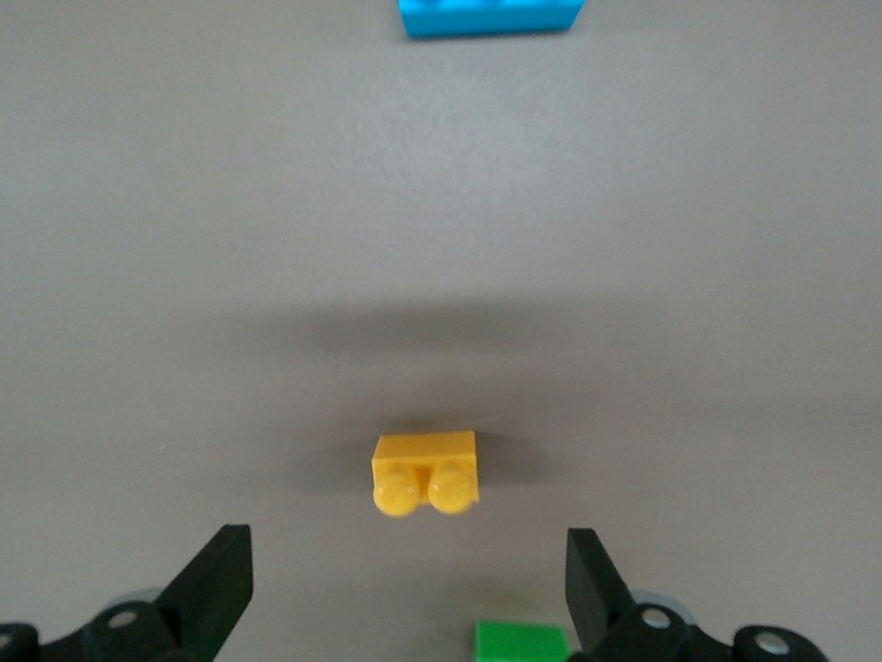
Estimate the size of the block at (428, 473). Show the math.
True size ≈ 6.1 cm
Endpoints: (374, 476), (476, 471)
Size in the image = √((476 − 374)² + (476 − 471)²) = 102 px
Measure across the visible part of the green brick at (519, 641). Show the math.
True size ≈ 6.5 cm
Endpoints: (476, 641), (565, 641)
Size in the image = 565 − 476 = 89 px
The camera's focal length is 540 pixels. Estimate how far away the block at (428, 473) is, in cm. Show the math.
Depth = focal length × true size / size in the image = 540 × 6.1 / 102 = 32.3 cm
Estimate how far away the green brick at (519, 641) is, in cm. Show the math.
Depth = focal length × true size / size in the image = 540 × 6.5 / 89 = 39.4 cm
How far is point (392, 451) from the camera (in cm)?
33.5
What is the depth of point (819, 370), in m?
0.344
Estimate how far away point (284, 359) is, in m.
0.345
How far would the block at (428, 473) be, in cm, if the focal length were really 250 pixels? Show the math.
Depth = focal length × true size / size in the image = 250 × 6.1 / 102 = 15.0 cm
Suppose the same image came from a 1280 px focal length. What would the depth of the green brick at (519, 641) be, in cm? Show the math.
Depth = focal length × true size / size in the image = 1280 × 6.5 / 89 = 93.5 cm
